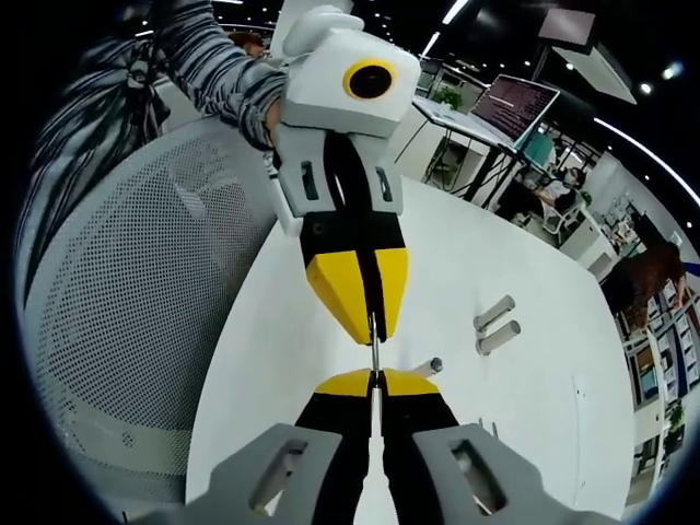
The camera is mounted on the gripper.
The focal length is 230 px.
### Taking depth into account, what's the distance between the point at x=485, y=168 and the point at x=534, y=119?
~0.319 m.

### Taking depth into account, what's the distance between the point at x=533, y=171 and the point at x=356, y=129?
~2.653 m.

### Taking depth into account, what's the distance between the point at x=431, y=205 and the point at x=243, y=328?
~0.414 m.

### Which one is closer up, the point at x=533, y=171 or the point at x=435, y=303?
The point at x=435, y=303.

### camera to the point at x=431, y=205 distance pls
~0.461 m.

### Under 1.7 m from the camera, the point at x=485, y=168?
Yes.

### Work out how far the point at x=534, y=119 is from the camera's viewpoint.
~0.381 m.

